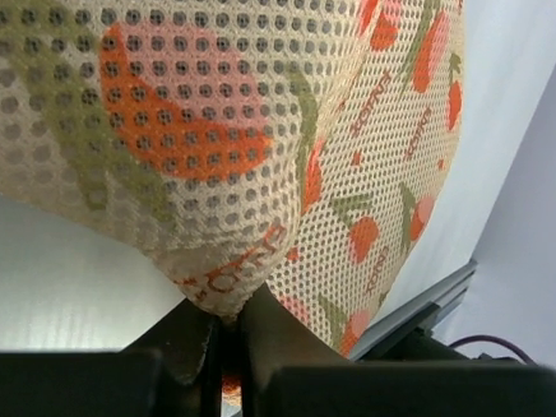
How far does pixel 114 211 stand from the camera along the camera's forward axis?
0.083 meters

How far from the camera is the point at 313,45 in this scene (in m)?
0.087

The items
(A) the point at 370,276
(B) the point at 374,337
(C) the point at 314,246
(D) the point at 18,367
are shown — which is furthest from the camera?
(B) the point at 374,337

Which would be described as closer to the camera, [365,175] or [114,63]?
[114,63]

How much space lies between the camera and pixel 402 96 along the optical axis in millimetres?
187

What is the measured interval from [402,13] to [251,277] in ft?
0.382

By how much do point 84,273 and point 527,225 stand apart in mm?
725

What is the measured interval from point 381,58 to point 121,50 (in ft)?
0.388

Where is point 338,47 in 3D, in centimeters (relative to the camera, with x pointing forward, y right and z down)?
(9.1, 1.1, -2.9)

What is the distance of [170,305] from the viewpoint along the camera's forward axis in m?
0.184

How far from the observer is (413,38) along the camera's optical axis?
180 millimetres

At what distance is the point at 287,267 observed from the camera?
0.538 feet

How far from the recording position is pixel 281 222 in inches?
3.72

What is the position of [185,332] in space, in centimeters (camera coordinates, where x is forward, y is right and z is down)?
(8.9, -1.7, 2.2)

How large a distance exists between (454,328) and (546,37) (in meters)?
0.460

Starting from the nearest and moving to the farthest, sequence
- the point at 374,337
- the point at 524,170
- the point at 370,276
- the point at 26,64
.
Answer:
the point at 26,64 → the point at 370,276 → the point at 374,337 → the point at 524,170

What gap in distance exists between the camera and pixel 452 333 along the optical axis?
2.709 ft

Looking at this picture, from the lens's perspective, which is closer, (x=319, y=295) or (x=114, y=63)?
(x=114, y=63)

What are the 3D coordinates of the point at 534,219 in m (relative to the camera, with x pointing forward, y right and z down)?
(0.734, 0.361, 0.016)

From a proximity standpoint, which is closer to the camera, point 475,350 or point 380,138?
point 380,138

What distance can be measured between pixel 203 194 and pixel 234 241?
0.037ft

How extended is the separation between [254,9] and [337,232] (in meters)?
0.109

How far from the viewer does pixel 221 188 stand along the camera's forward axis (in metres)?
0.086
